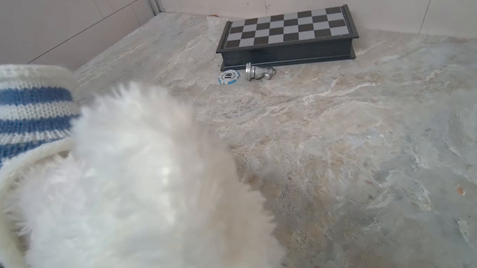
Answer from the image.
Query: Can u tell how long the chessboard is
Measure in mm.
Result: 249
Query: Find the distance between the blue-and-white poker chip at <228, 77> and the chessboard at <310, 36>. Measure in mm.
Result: 163
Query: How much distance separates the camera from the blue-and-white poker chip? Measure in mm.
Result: 464
